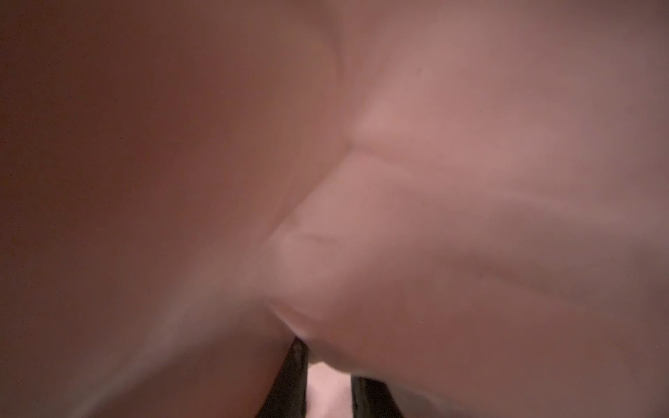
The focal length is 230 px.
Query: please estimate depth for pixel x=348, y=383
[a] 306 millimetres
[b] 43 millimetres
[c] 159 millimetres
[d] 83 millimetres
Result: [d]
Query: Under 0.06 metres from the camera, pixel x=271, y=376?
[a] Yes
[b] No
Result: [b]
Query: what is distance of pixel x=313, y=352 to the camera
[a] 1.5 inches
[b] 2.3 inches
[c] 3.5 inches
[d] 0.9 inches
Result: [c]
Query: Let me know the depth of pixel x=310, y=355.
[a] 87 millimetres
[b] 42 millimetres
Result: [a]
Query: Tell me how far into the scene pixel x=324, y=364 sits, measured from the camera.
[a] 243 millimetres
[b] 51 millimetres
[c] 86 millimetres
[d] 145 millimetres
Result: [c]
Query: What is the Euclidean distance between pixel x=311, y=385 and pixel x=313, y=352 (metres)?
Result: 0.010 metres
